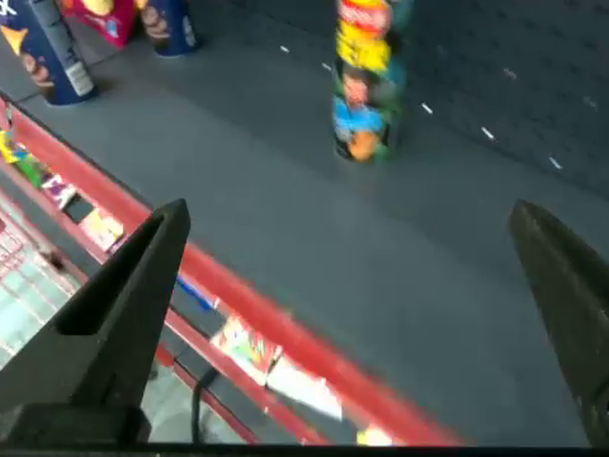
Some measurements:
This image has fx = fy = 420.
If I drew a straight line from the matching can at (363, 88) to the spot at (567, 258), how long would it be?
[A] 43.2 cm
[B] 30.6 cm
B
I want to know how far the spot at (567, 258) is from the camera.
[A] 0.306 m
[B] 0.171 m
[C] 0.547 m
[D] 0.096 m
D
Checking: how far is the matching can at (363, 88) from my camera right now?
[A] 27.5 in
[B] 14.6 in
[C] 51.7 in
B
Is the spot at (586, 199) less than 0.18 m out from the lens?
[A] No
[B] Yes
A
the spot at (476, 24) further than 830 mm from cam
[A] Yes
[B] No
B
